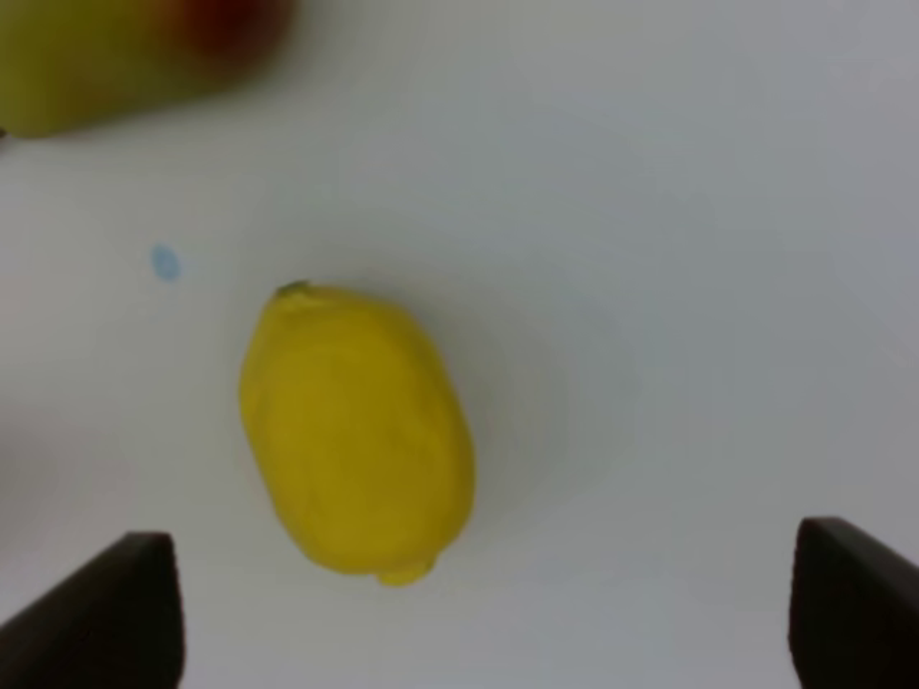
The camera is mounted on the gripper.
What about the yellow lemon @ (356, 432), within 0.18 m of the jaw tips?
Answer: Yes.
